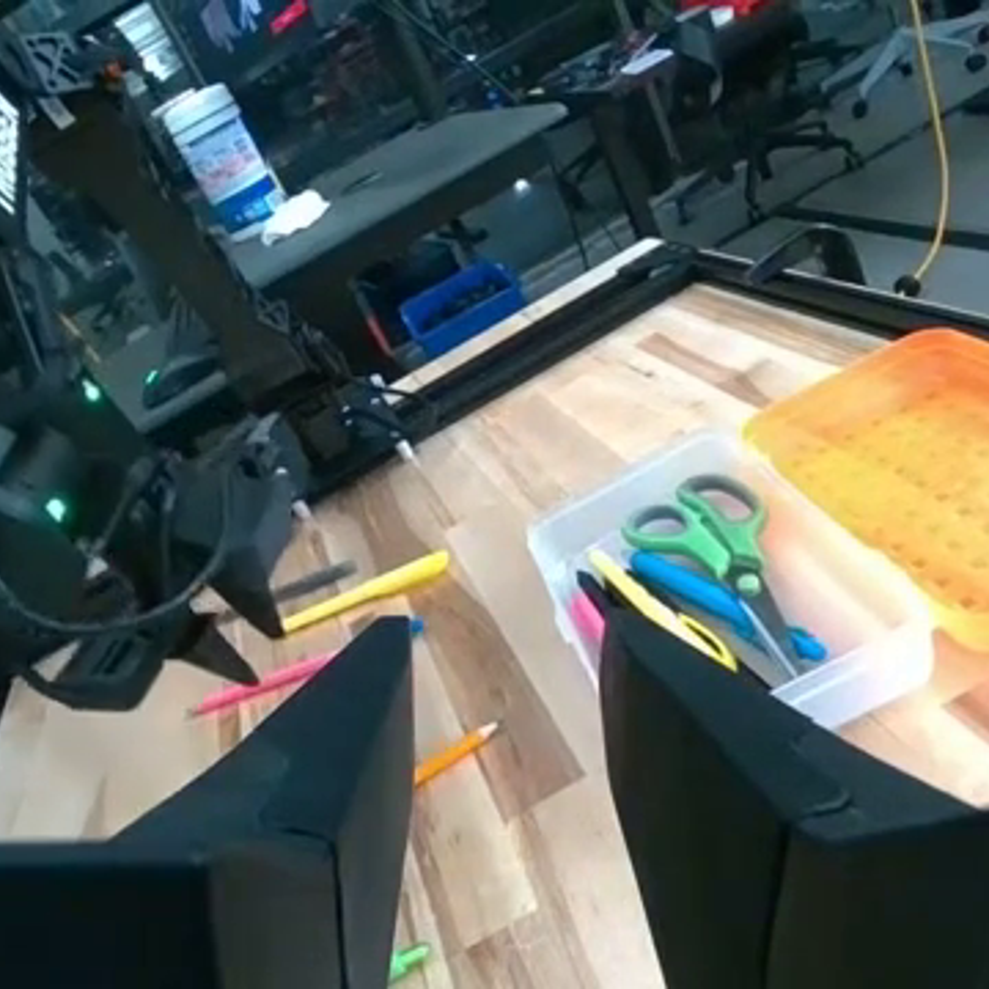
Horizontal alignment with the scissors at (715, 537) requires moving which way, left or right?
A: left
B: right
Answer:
B
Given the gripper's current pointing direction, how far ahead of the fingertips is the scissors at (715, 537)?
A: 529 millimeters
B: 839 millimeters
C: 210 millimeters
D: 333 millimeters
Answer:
D
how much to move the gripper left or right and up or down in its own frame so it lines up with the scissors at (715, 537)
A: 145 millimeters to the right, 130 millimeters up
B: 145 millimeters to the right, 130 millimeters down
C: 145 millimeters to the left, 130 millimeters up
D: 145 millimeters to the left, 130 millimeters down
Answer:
B
